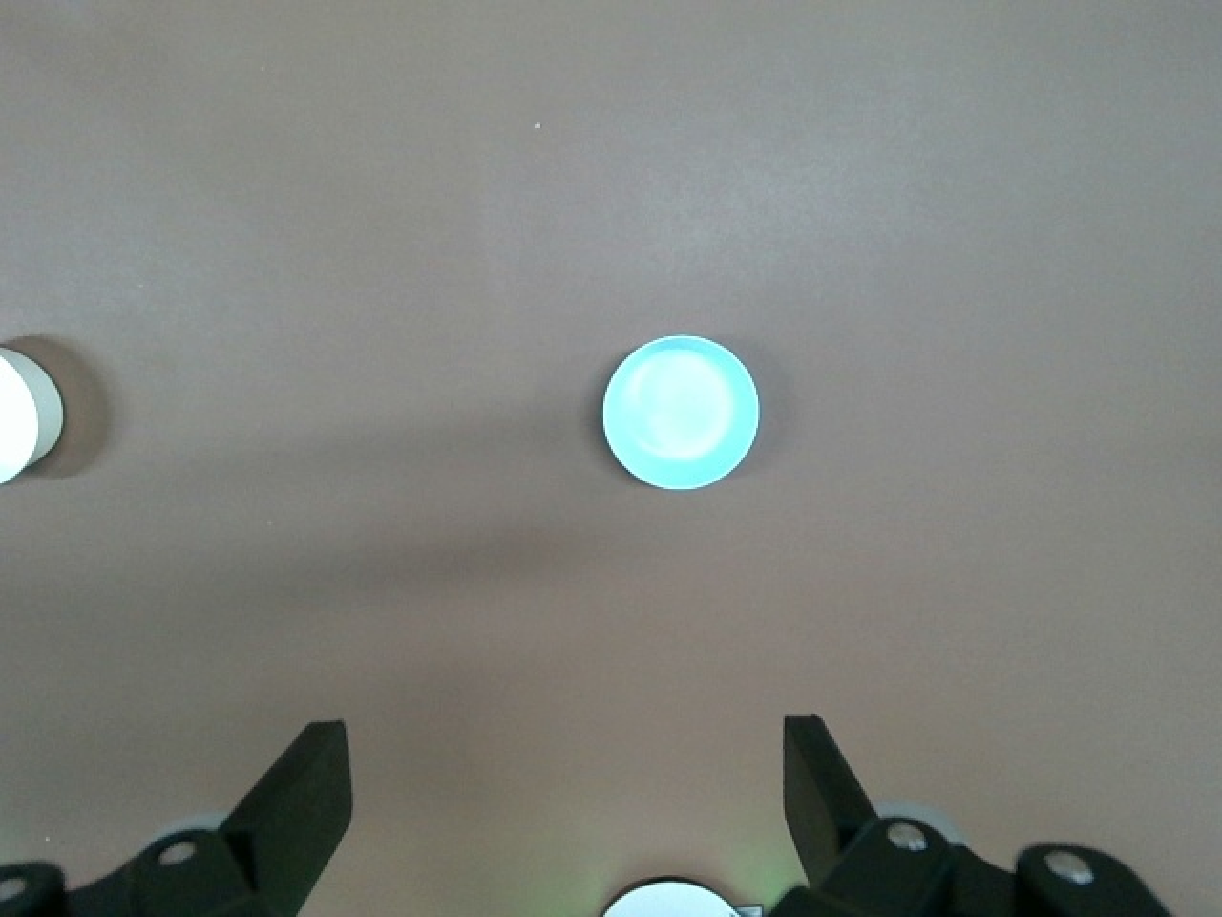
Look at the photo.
1. Ignore everything else; how wide is the sky blue bowl? Report lengths in m. A rough figure will do.
0.12
